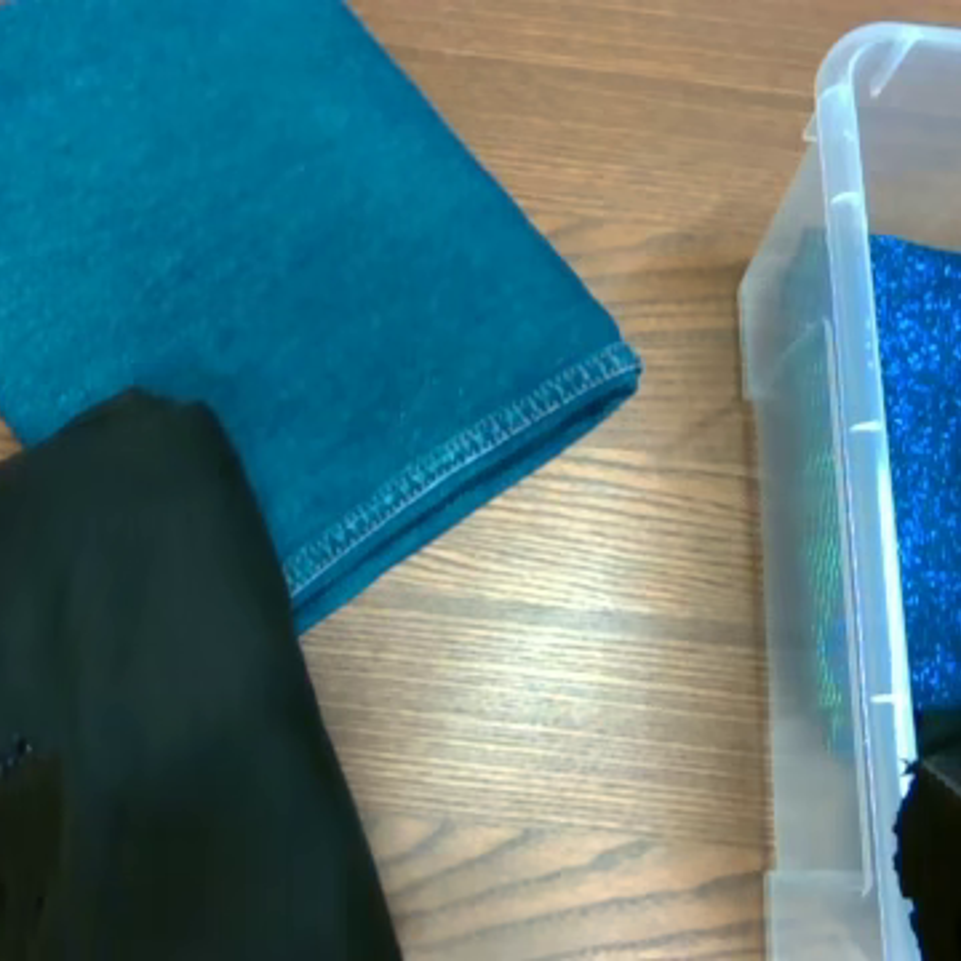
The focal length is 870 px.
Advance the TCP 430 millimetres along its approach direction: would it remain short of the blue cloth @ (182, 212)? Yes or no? no
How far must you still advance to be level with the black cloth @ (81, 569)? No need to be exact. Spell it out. one hundred seventy-five millimetres
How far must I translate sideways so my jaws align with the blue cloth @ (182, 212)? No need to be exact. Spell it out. left: one hundred twenty-one millimetres
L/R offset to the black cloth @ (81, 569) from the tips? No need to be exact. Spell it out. left: one hundred thirty-two millimetres
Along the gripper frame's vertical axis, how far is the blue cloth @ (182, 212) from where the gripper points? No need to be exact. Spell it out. up: sixteen millimetres
